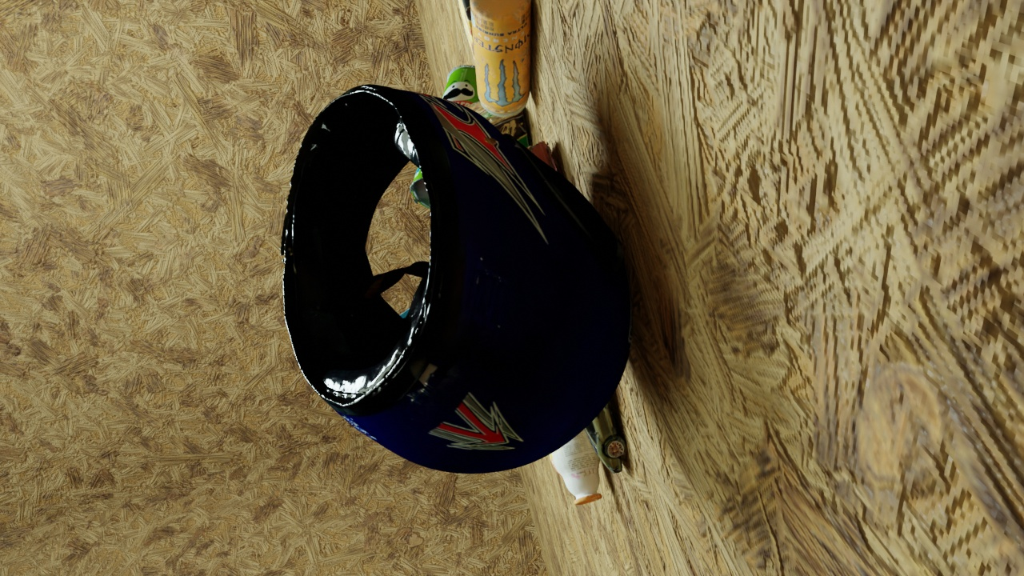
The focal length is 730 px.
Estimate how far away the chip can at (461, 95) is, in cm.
103.8
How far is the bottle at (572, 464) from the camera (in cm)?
90.5
